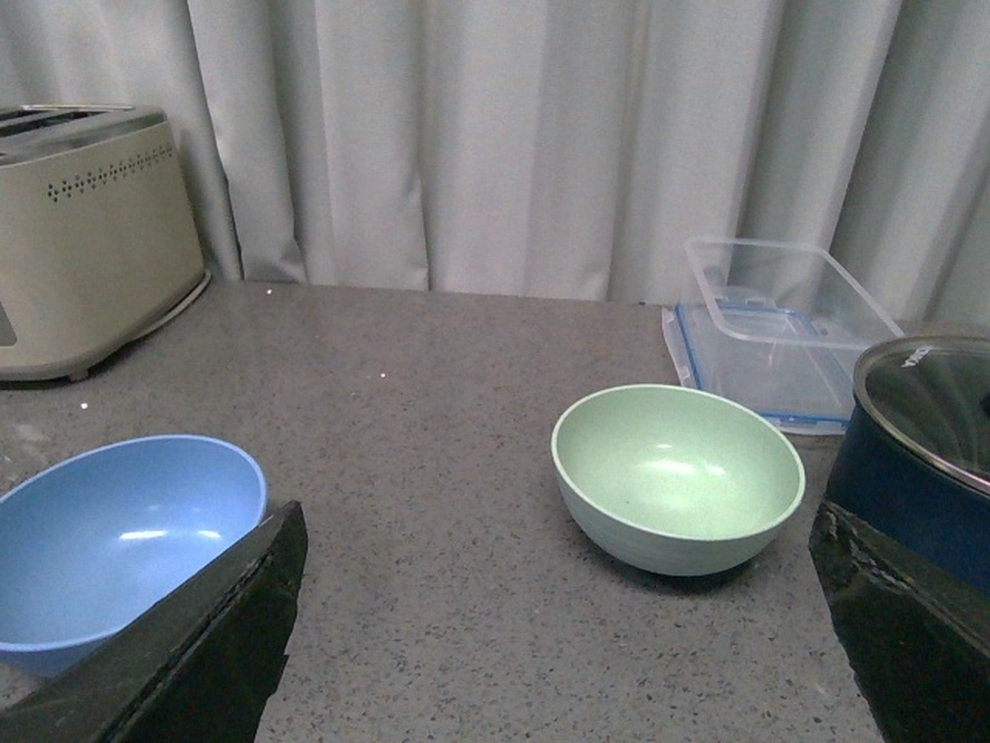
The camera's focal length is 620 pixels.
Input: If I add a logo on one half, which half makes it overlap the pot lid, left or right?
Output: right
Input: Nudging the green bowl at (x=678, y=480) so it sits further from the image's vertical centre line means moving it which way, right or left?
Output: right
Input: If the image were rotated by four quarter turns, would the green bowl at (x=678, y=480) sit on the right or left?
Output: right
